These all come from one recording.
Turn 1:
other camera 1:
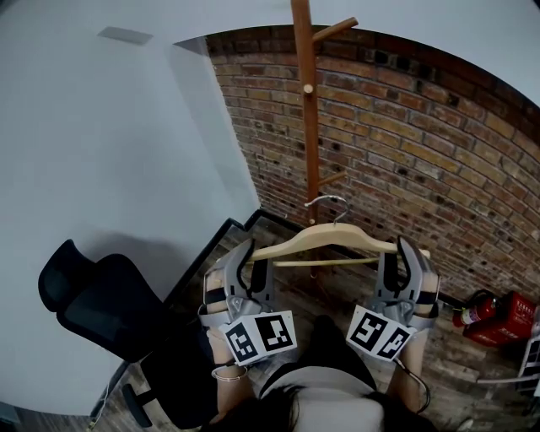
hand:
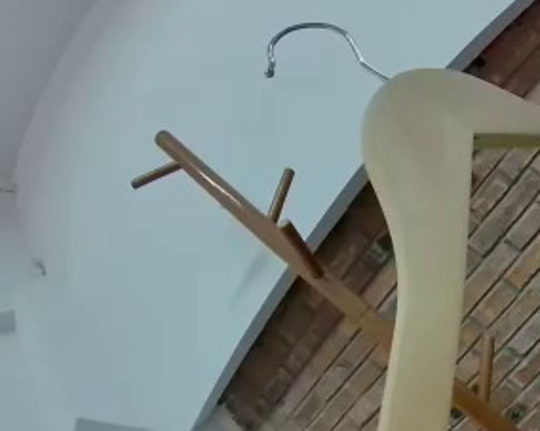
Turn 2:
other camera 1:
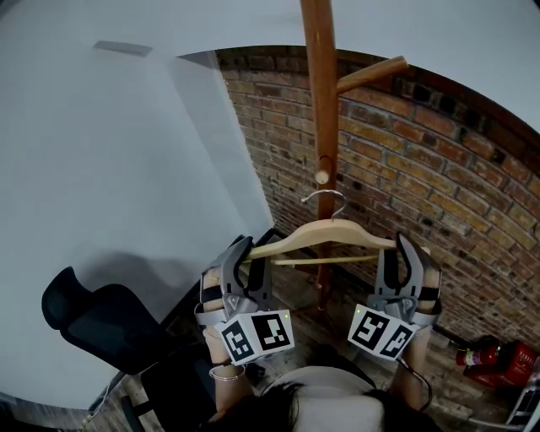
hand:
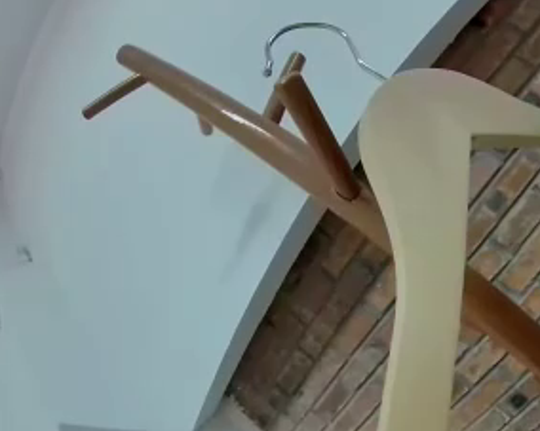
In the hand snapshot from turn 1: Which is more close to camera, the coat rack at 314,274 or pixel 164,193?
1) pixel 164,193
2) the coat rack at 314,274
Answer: 2) the coat rack at 314,274
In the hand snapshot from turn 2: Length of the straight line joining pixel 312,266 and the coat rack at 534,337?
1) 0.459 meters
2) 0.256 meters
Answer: 1) 0.459 meters
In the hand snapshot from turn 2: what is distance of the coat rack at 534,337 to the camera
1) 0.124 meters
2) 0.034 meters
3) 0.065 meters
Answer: 1) 0.124 meters
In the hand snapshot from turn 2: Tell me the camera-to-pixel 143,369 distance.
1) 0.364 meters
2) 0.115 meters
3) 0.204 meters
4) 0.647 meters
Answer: 4) 0.647 meters
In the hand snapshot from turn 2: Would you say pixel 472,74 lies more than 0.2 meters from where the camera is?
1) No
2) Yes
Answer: 2) Yes
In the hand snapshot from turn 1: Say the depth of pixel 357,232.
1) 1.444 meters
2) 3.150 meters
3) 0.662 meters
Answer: 3) 0.662 meters
